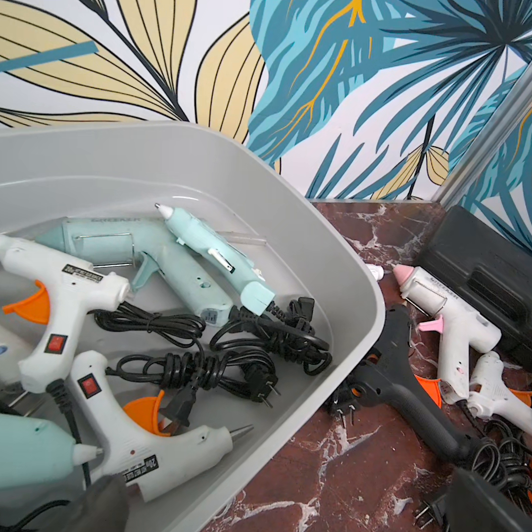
Q1. Which way do you shift the gripper sideways to widen the gap between it and the white glue gun at (154, 461)?
A1. right

Q2. Would the fingertips stop short of being level with the white glue gun at (154, 461) if the gripper moved 6.3 centimetres the way it points?
A2. yes

